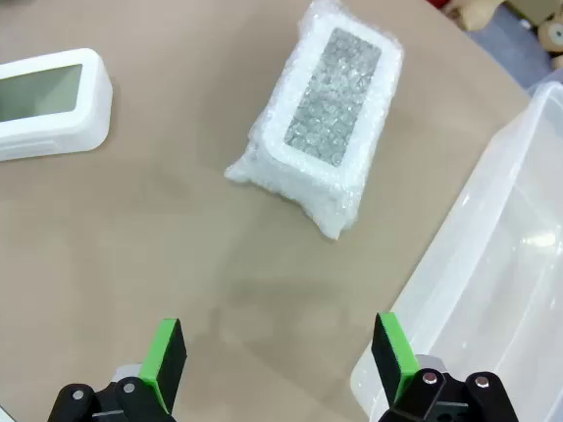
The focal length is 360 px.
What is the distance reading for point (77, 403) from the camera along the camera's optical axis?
0.08 meters

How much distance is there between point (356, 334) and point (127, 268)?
183mm

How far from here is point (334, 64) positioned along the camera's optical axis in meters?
0.24

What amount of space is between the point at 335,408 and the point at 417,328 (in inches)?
4.60

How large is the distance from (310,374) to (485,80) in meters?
0.35

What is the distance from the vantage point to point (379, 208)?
28.7 cm

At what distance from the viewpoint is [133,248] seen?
0.25 m

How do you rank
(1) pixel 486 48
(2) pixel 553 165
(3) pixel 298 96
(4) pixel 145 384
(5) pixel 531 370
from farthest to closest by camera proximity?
(1) pixel 486 48, (2) pixel 553 165, (5) pixel 531 370, (3) pixel 298 96, (4) pixel 145 384

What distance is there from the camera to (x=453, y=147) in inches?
12.28

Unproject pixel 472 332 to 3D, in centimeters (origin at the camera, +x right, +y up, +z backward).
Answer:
(17.5, -10.9, -28.1)

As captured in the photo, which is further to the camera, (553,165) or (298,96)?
(553,165)

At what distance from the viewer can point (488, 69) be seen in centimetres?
34.5

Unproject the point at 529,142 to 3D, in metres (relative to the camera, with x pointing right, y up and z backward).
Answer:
(0.175, 0.050, -0.207)

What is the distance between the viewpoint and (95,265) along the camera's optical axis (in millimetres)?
241

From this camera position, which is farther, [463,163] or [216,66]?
[463,163]

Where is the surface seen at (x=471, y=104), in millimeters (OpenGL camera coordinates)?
(199, 113, -327)

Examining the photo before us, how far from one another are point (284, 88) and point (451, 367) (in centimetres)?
27.0

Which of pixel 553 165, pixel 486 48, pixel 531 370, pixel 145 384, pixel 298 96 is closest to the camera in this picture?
pixel 145 384

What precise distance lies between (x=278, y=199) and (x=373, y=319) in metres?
0.12

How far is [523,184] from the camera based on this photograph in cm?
32.1

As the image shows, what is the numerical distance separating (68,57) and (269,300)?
24.1cm

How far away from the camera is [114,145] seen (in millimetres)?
258

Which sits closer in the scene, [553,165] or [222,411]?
[222,411]
